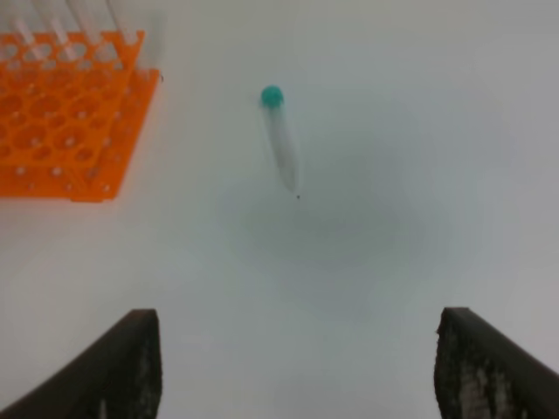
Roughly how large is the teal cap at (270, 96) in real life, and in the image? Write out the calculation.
Physical size ≈ 2.1 cm
Edge pixels: (261, 96), (283, 96)
Size in pixels = 283 − 261 = 22 px
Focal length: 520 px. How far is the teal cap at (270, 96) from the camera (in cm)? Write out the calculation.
Depth = focal length × physical size ÷ size in pixels = 520 × 2.1 ÷ 22 = 49.6 cm
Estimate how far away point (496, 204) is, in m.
0.420
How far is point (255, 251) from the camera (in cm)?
41.8
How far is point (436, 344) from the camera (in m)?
0.362
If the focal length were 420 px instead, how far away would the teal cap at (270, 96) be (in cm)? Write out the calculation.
Depth = focal length × physical size ÷ size in pixels = 420 × 2.1 ÷ 22 = 40.1 cm
